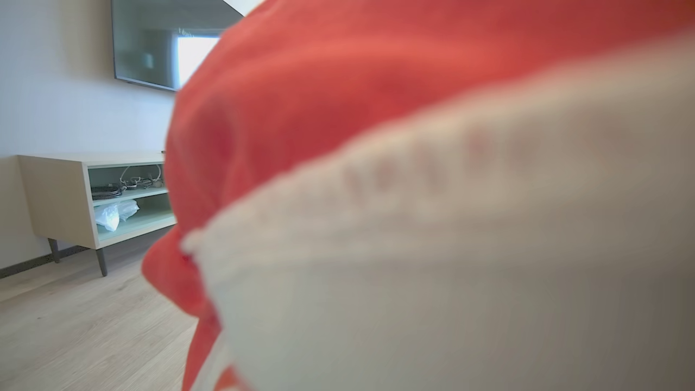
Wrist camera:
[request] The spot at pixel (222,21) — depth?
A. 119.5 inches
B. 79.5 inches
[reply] B
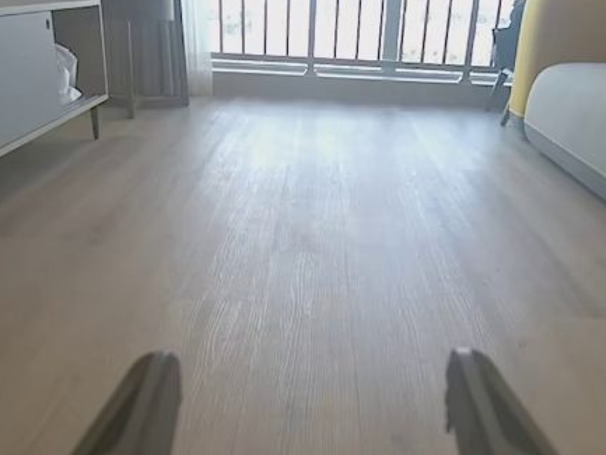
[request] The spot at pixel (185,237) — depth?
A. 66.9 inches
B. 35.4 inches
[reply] A
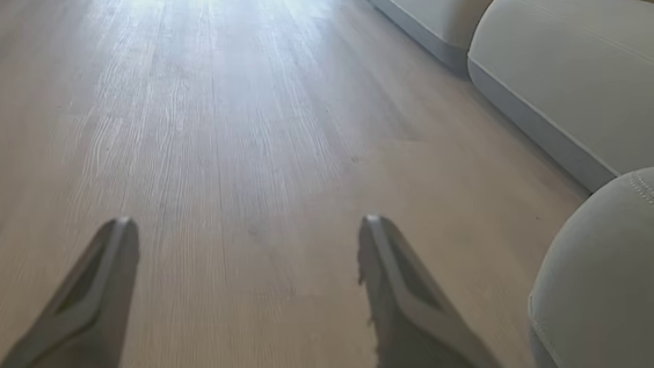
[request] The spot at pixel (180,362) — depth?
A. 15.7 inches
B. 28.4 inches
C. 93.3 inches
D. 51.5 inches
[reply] B
